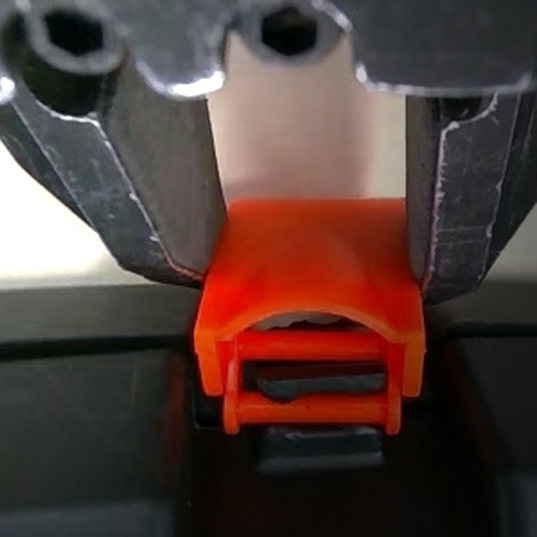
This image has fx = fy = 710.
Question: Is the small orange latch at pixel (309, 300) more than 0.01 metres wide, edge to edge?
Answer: Yep

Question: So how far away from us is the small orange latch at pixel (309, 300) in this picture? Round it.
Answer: 0.08 metres

